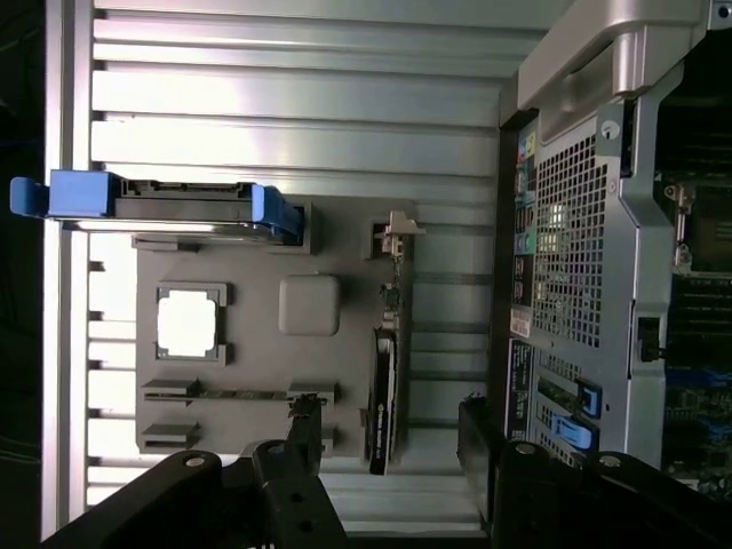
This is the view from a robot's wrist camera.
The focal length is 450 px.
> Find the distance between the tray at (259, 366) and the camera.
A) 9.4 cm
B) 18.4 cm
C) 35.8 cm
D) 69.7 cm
C) 35.8 cm
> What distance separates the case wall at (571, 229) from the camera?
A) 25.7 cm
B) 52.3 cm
A) 25.7 cm
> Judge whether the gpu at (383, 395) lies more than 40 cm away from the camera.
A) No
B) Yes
A) No
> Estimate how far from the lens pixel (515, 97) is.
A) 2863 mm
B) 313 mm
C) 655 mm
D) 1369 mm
B) 313 mm
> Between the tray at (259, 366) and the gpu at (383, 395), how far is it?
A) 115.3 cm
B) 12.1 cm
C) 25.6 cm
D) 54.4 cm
B) 12.1 cm
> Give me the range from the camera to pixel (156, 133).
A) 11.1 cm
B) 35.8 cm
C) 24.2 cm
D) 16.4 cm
B) 35.8 cm
